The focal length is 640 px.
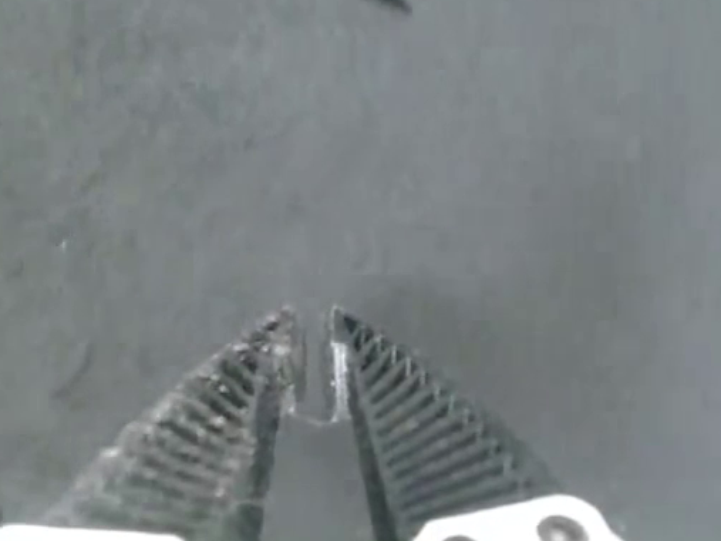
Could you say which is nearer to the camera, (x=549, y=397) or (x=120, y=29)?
(x=120, y=29)

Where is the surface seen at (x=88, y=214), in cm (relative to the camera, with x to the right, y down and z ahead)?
(-6.4, -1.3, 15.3)

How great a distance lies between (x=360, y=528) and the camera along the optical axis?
0.182m

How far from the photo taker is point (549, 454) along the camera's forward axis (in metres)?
0.198

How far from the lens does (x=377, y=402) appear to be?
0.102 meters

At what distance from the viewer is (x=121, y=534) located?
76mm

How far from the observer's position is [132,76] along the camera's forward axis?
15.2cm

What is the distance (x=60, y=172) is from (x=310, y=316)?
2.71 inches

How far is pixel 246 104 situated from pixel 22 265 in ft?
0.210

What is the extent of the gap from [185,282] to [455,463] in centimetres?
9.4

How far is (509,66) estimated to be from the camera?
17.8cm

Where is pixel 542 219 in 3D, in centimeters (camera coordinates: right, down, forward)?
(5.4, -1.5, 18.7)

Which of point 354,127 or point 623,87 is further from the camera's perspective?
point 623,87

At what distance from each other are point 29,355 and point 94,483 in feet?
0.258

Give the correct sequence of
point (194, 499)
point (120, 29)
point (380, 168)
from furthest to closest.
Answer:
point (380, 168) → point (120, 29) → point (194, 499)

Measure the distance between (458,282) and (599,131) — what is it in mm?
63

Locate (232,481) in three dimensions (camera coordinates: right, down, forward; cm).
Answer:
(-1.7, 2.8, 8.7)

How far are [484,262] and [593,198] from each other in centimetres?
4.1

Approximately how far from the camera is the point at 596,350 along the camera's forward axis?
19.8cm

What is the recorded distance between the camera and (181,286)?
160 millimetres

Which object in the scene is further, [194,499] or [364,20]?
[364,20]

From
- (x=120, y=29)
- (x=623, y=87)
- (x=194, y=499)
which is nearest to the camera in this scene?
(x=194, y=499)

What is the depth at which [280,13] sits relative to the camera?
0.160m
